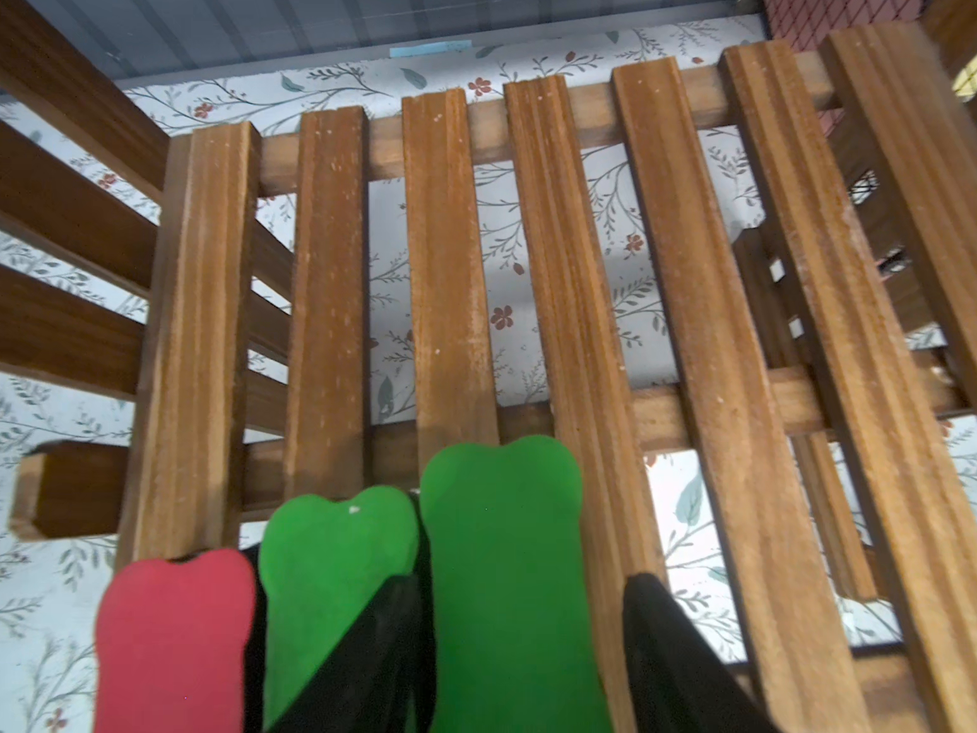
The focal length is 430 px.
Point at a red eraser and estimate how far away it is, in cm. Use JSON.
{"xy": [173, 632], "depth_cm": 9.4}
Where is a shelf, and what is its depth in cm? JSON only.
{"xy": [558, 272], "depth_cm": 13.5}
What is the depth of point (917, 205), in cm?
13.0
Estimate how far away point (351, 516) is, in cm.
9.6
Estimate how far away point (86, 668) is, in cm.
24.7
